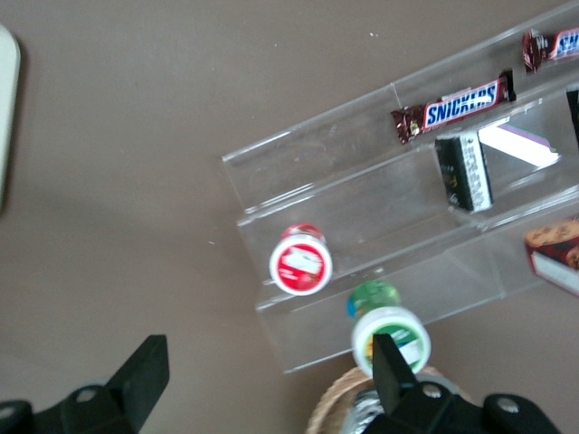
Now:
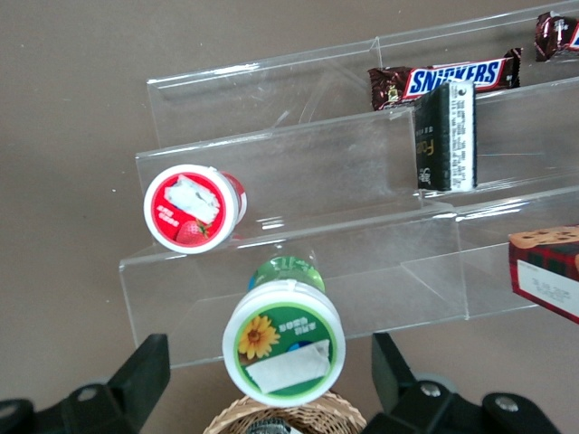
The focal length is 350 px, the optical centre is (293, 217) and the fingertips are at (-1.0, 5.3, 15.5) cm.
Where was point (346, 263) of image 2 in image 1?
[410, 275]
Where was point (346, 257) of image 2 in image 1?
[410, 271]
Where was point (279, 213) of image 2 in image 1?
[349, 242]
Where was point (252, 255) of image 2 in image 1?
[344, 283]
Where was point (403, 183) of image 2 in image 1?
[438, 201]
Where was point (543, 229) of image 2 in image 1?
[548, 224]
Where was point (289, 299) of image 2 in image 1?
[388, 321]
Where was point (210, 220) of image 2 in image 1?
[316, 271]
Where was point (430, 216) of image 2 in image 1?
[463, 232]
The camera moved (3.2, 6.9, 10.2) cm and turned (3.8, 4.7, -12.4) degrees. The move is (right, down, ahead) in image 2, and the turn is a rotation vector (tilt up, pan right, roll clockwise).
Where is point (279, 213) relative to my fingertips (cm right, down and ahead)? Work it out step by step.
Match in image 1: (349, 242)
Lens distortion: small
Without the rotation = (349, 242) rotated by (-3.8, -4.7, 12.4) degrees = (311, 273)
Disparity in y = 273 - 213 = 60 px
Pixels from centre = 273 - 217 = 56 px
Depth = (focal length · move down - pixels from centre · move ahead) / disparity = (350 · 6.9 - 56 · 10.2) / 60 = (2415 - 571.2) / 60 = 1843.8 / 60 = 30.7 cm
Right of the camera = (x - centre x) · depth / focal length = (279 - 293) · 30.7 / 350 = -1.2 cm
Down from the camera = (y - centre y) · depth / focal length = (213 - 217) · 30.7 / 350 = -0.4 cm
Offset = (right, down, depth) - fingertips = (-1.2, -0.4, 30.7) - (-1.0, 5.3, 15.5) = (-0.2, -5.7, 15.2) cm
Is that point where the fingertips would close? no
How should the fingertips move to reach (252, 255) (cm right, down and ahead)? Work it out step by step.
Match in image 1: (344, 283)
Lens distortion: small
Without the rotation = (344, 283) rotated by (-3.8, -4.7, 12.4) degrees = (298, 313)
Disparity in y = 313 - 255 = 58 px
Pixels from centre = 313 - 217 = 96 px
Depth = (focal length · move down - pixels from centre · move ahead) / disparity = (350 · 6.9 - 96 · 10.2) / 58 = (2415 - 979.2) / 58 = 1435.8 / 58 = 24.8 cm
Right of the camera = (x - centre x) · depth / focal length = (252 - 293) · 24.8 / 350 = -2.9 cm
Down from the camera = (y - centre y) · depth / focal length = (255 - 217) · 24.8 / 350 = 2.7 cm
Offset = (right, down, depth) - fingertips = (-2.9, 2.7, 24.8) - (-1.0, 5.3, 15.5) = (-1.9, -2.6, 9.3) cm
Is that point where the fingertips would close? no
